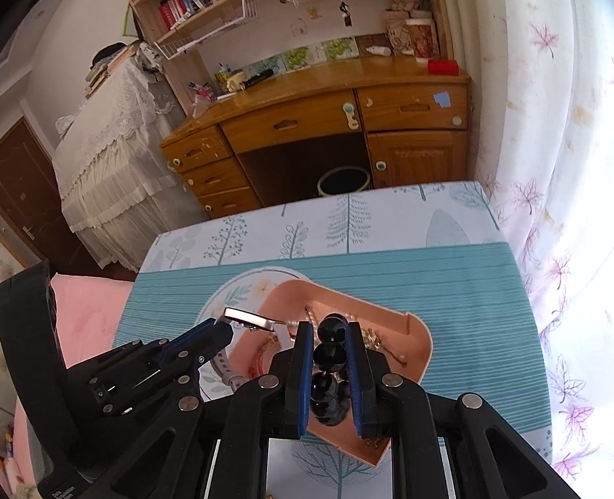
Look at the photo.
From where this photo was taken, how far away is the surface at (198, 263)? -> Roughly 0.506 meters
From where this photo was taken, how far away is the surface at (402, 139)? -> Roughly 0.897 meters
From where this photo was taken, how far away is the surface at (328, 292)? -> Roughly 0.329 meters
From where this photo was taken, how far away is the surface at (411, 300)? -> Roughly 0.323 meters
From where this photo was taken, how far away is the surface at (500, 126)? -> Roughly 0.461 meters
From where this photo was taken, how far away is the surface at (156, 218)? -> Roughly 1.465 meters
